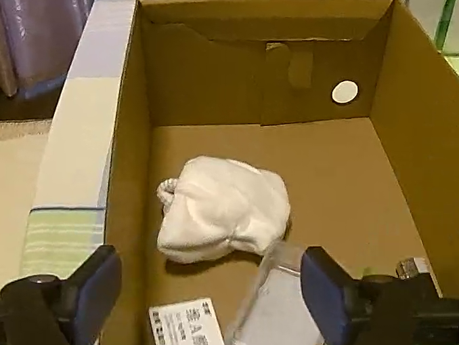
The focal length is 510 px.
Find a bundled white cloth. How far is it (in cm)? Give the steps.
Position in the image: (224, 206)
Opposite edges: (223, 158), (223, 255)
Size in the image = 255 − 158 = 97 px
True size ≈ 6.8 cm
Depth = focal length × true size ÷ size in the image = 510 × 6.8 ÷ 97 = 35.8 cm
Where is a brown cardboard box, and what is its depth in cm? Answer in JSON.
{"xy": [235, 77], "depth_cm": 42.7}
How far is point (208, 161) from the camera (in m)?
0.358
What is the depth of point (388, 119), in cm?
42.2
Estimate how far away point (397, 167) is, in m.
0.406
